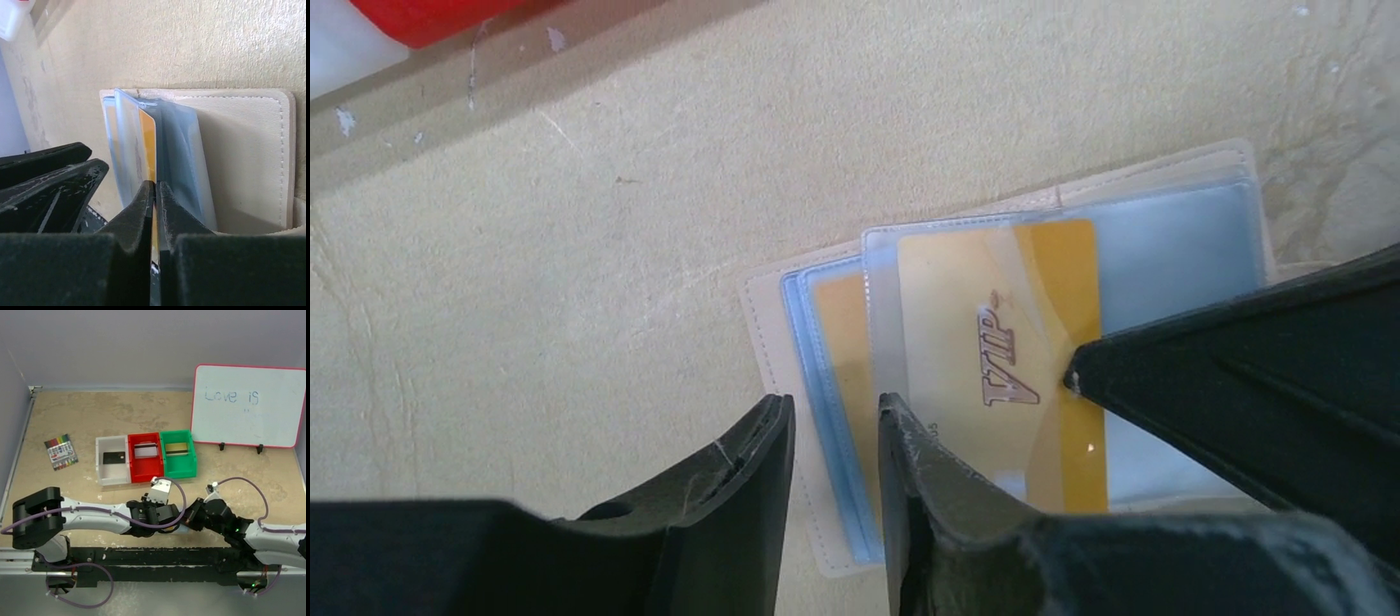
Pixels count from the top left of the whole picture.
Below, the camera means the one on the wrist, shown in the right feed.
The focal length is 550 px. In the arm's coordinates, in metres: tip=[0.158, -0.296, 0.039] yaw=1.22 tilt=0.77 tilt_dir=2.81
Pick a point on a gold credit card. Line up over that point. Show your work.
Gold credit card: pixel (991, 322)
Spot straight below the gripper: (839, 386)
Gap right in the image ~ 0.045 m
Gap up in the image ~ 0.022 m
Image right, in the arm's axes = (cos(yaw), sin(yaw)) = (cos(1.22), sin(1.22)) = (0.344, 0.939)
Image up, in the arm's axes = (-sin(yaw), cos(yaw)) = (-0.939, 0.344)
Move = gap right * image right + gap up * image up = 0.045 * (0.344, 0.939) + 0.022 * (-0.939, 0.344) = (-0.005, 0.050) m
Goal = tip + move = (0.158, -0.296) + (-0.005, 0.050) = (0.153, -0.246) m
Distance to move = sqrt((-0.005)**2 + 0.050**2) = 0.050 m
Lined up before the move (within 0.02 m)? 0.050 >= 0.02, so no
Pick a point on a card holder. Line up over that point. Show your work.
Card holder: pixel (1172, 244)
Spot straight below the gripper: (839, 386)
Gap right in the image ~ 0.101 m
Gap up in the image ~ 0.046 m
Image right, in the arm's axes = (cos(yaw), sin(yaw)) = (cos(1.22), sin(1.22)) = (0.344, 0.939)
Image up, in the arm's axes = (-sin(yaw), cos(yaw)) = (-0.939, 0.344)
Move = gap right * image right + gap up * image up = 0.101 * (0.344, 0.939) + 0.046 * (-0.939, 0.344) = (-0.008, 0.111) m
Goal = tip + move = (0.158, -0.296) + (-0.008, 0.111) = (0.150, -0.185) m
Distance to move = sqrt((-0.008)**2 + 0.111**2) = 0.111 m
Lined up before the move (within 0.02 m)? 0.111 >= 0.02, so no
